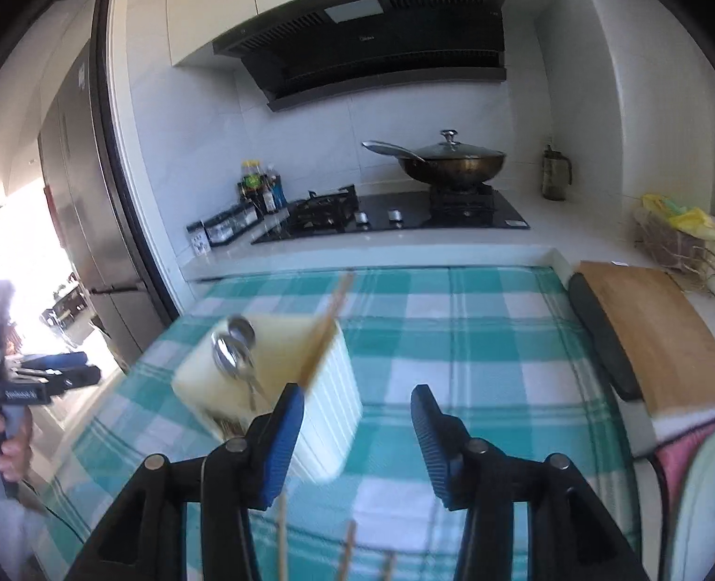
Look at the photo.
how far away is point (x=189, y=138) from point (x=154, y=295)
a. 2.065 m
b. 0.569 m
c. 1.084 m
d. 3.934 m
b
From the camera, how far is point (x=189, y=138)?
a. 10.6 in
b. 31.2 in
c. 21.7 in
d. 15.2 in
b
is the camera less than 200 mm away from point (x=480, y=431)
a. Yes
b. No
b
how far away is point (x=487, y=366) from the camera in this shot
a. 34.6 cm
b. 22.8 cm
a
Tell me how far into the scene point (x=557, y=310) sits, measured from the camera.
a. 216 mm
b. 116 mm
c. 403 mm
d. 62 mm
c
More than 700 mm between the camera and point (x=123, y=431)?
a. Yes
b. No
b
